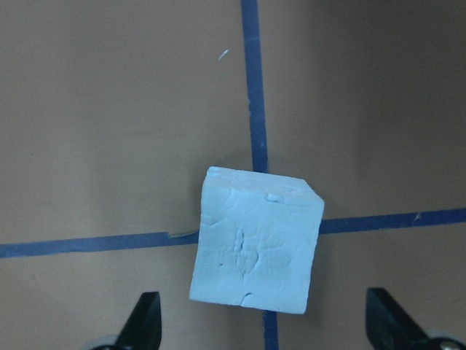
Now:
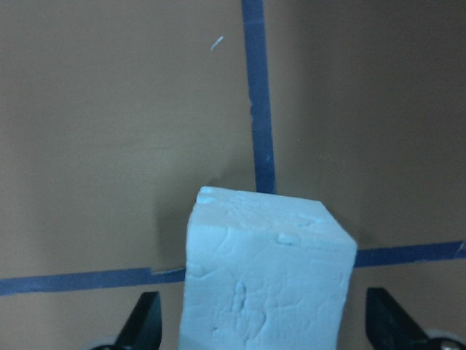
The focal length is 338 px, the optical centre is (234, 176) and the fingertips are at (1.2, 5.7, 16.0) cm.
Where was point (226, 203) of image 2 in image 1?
[230, 177]
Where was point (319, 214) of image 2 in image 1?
[300, 185]
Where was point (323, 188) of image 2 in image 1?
[306, 170]
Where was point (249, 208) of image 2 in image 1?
[247, 180]
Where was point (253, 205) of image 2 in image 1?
[250, 179]
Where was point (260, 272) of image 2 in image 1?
[255, 221]
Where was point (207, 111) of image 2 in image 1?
[215, 107]
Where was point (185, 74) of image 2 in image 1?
[198, 78]
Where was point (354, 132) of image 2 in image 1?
[330, 124]
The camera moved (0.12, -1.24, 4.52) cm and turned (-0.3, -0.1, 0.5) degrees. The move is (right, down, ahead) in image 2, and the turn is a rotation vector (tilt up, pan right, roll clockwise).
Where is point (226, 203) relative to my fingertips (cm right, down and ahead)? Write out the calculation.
Match in image 1: (230, 177)
Lens distortion: small
Without the rotation = (230, 177) rotated by (0.3, 0.1, -0.5) degrees = (231, 175)
Shift in y = 175 - 203 = -28 px
Pixels from centre = 175 - 176 = -1 px
Depth = (focal length × move down - pixels from centre × move ahead) / shift = (338 × (-1.24) - (-1) × 4.52) / (-28) = (-419.12 - (-4.52)) / (-28) = -414.6 / (-28) = 14.8 cm
Right of the camera = (x - centre x) × depth / focal length = (226 - 234) × 14.8 / 338 = -0.4 cm
Down from the camera = (y - centre y) × depth / focal length = (203 - 176) × 14.8 / 338 = 1.2 cm
From the fingertips = (right, down, depth) - fingertips = (-0.4, 1.2, 14.8) - (1.2, 5.7, 16.0) = (-1.6, -4.5, -1.2) cm
If I closed now, would that point be between the fingertips? no
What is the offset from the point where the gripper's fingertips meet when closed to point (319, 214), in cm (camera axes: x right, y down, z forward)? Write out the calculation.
Match in image 1: (300, 185)
Lens distortion: small
Without the rotation = (300, 185) rotated by (0.3, 0.1, -0.5) degrees = (301, 183)
Shift in y = 183 - 214 = -31 px
Pixels from centre = 183 - 176 = 7 px
Depth = (focal length × move down - pixels from centre × move ahead) / shift = (338 × (-1.24) - 7 × 4.52) / (-31) = (-419.12 - 31.64) / (-31) = -450.76 / (-31) = 14.5 cm
Right of the camera = (x - centre x) × depth / focal length = (319 - 234) × 14.5 / 338 = 3.6 cm
Down from the camera = (y - centre y) × depth / focal length = (214 - 176) × 14.5 / 338 = 1.6 cm
From the fingertips = (right, down, depth) - fingertips = (3.6, 1.6, 14.5) - (1.2, 5.7, 16.0) = (2.4, -4.1, -1.5) cm
If I closed now, would that point be between the fingertips? no
